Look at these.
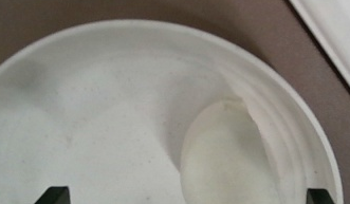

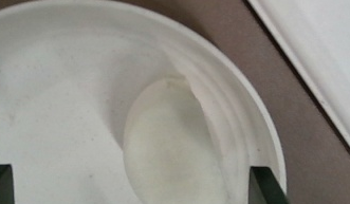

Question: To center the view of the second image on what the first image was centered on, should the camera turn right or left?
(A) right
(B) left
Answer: B

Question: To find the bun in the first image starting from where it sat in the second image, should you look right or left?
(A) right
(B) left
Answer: A

